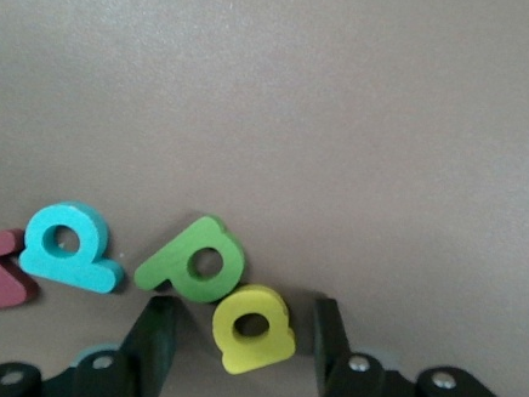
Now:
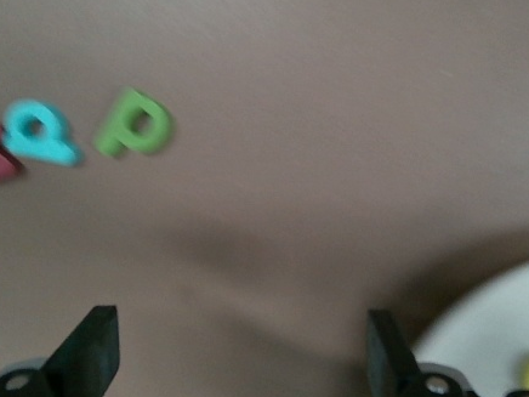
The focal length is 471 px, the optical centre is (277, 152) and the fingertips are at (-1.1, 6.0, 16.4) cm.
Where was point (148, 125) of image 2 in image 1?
[213, 264]
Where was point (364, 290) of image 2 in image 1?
out of view
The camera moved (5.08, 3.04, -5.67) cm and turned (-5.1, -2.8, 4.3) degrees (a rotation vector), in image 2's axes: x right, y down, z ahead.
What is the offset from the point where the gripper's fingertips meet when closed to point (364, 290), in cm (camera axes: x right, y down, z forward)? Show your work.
Same point in image 1: out of view, so can't triangulate
Estimated depth ≈ 21.7 cm
Right of the camera = (x − centre x) × depth ÷ focal length = (364 − 277) × 21.7 ÷ 471 = 4.0 cm
Down from the camera = (y − centre y) × depth ÷ focal length = (290 − 152) × 21.7 ÷ 471 = 6.4 cm
From the fingertips = (right, down, depth) − fingertips = (4.0, 6.4, 21.7) − (-1.1, 6.0, 16.4) = (5.1, 0.4, 5.3) cm
Between the fingers? no
